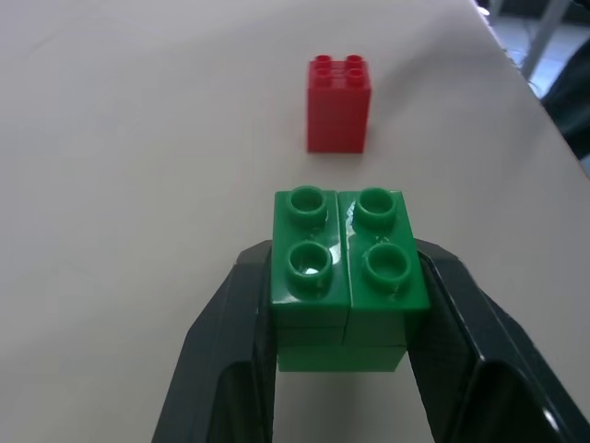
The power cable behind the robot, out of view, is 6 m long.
**Question:** What's the camera's distance to the point at (352, 268)? A rough figure will do. Tell me briefly.
**Answer:** 0.08 m from the camera.

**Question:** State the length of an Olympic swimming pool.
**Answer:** 50 metres

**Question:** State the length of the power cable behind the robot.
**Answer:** 6 m

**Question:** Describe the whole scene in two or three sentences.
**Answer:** A dark gripper holds green studded toy bricks between its two fingers above a pale, plain surface. A red studded brick stands on the surface further back. The edge of the surface and part of a blurry background show at the upper right.

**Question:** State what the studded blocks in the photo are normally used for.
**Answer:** Building toy models

**Question:** Tell which is farther away: the spot at (338, 209) or the spot at (572, 157). Tell me briefly.
**Answer:** The spot at (572, 157) sits farther back.

**Question:** How far from the spot at (572, 157) is the point at (352, 268)? A rough figure will do. Tell me briefly.
**Answer:** Looks like 0.18 m.

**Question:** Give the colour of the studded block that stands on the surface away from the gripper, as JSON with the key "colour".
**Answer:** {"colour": "red"}

**Question:** Is the spot at (373, 163) nearer the camera than the spot at (369, 245) is? Reply YES or NO.
**Answer:** NO

